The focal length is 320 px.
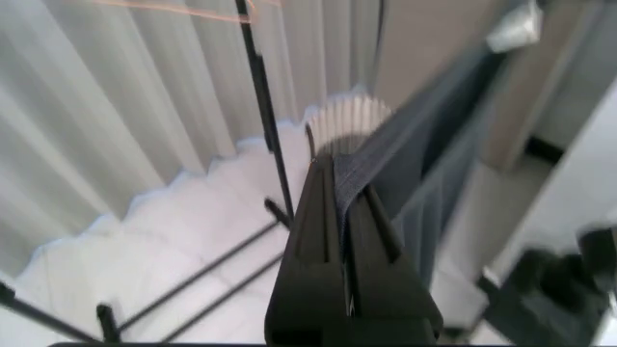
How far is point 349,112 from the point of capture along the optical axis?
1135 mm

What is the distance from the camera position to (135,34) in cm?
106.6

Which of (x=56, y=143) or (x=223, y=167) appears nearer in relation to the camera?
(x=56, y=143)

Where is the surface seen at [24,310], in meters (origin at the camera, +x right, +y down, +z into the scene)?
(-0.638, 0.307, 0.702)

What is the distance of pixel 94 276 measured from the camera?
1209 mm

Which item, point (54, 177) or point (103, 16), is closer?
point (103, 16)

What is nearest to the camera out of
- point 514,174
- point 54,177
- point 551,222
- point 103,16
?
point 551,222

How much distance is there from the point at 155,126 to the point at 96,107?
0.232m

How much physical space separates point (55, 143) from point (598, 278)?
1.497 m

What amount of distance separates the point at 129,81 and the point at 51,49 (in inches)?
9.47

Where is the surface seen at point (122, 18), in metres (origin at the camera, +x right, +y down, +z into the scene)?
(-0.613, -0.521, 1.033)

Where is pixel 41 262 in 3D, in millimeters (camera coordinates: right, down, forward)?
(-1083, 358, 1268)

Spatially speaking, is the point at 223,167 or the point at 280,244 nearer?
the point at 280,244

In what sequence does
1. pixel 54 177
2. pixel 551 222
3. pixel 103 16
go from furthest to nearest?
pixel 54 177 > pixel 103 16 > pixel 551 222

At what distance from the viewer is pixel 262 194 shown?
1.435 metres

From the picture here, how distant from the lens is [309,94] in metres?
1.754

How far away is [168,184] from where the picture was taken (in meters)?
1.497

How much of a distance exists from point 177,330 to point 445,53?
4.934 ft

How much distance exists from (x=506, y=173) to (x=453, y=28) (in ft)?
2.194

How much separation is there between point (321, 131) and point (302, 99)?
68.6 cm

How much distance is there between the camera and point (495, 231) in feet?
3.931

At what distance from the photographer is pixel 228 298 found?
43.39 inches

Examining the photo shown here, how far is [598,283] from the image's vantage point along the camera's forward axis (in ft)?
1.604
